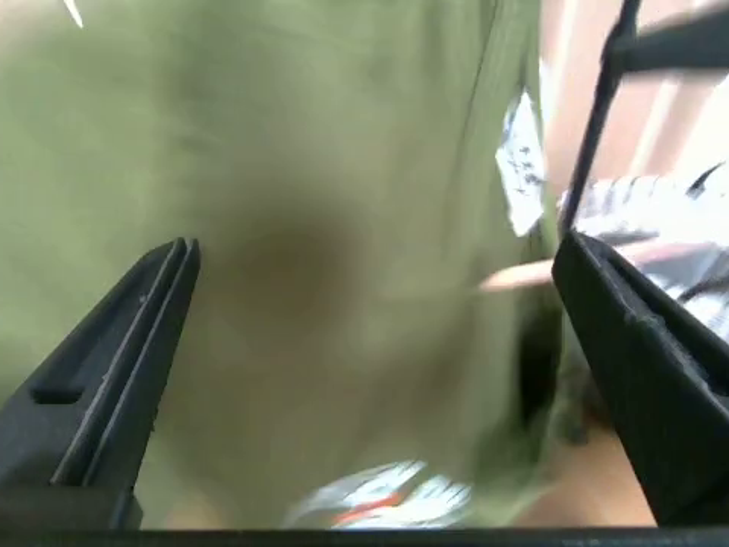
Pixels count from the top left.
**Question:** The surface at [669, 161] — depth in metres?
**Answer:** 1.369

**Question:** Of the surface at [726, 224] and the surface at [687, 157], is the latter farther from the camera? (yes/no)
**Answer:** yes

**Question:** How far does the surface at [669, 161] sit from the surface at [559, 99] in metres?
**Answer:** 0.547

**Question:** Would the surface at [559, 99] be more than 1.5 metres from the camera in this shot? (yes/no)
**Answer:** no

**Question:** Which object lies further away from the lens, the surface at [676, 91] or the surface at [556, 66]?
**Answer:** surface at [676, 91]

